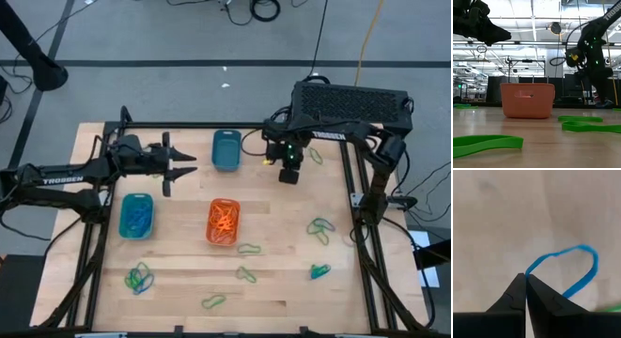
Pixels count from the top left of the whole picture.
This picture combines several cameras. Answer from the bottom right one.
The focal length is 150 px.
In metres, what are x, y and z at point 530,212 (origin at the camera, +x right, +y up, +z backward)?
(-0.006, 0.032, -0.119)

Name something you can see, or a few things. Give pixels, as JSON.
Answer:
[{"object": "thin blue rubber band", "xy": [574, 271]}]

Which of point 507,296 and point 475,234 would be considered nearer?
point 507,296

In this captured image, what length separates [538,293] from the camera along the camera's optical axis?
76mm

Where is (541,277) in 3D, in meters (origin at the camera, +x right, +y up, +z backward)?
(0.004, -0.023, -0.149)

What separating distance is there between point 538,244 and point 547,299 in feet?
0.224

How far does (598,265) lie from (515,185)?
0.338 feet

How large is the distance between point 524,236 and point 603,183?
6.9 cm

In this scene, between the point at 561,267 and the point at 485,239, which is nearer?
the point at 485,239

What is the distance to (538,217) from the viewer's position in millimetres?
122

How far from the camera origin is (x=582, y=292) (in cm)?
16.4

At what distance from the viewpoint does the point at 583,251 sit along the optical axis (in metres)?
0.142

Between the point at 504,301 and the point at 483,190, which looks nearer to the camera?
the point at 504,301

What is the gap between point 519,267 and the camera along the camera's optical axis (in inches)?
5.51

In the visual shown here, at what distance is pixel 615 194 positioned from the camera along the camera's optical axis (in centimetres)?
12.3

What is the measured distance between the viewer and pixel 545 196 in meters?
0.115

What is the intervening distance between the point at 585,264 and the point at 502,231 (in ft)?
0.266

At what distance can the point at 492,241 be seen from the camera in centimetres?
12.5
